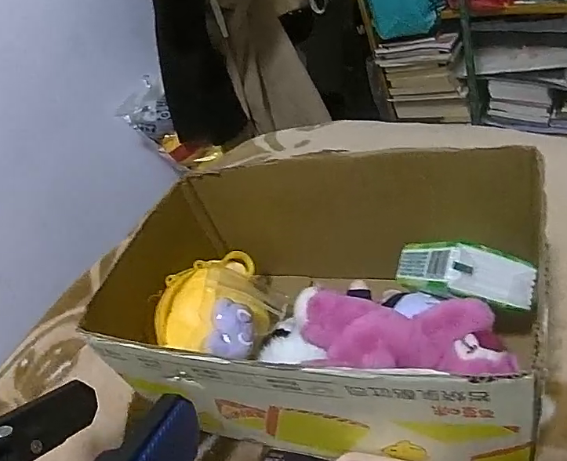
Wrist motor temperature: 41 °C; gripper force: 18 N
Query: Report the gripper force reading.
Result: 18 N
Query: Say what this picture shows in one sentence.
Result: An open cardboard box holding soft toys, a yellow pouch and a green and white packet sits on a patterned beige cloth.
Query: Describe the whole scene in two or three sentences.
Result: An open cardboard box rests on a beige and brown patterned cloth, with a pink plush toy, a yellow round item and a green and white packet inside. Behind it, dark and tan fabric hangs near a pale wall, and shelves at the upper right hold stacks of books or papers. Dark gripper parts show at the lower left.
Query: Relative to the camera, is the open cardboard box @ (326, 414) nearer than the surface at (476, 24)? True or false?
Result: true
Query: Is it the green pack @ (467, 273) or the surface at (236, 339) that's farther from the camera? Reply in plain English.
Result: The surface at (236, 339) sits farther back.
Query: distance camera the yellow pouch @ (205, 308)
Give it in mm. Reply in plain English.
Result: That's 301 millimetres.
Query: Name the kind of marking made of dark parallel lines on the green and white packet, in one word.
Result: Barcode
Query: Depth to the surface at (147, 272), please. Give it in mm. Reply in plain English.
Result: I'd say 315 millimetres.
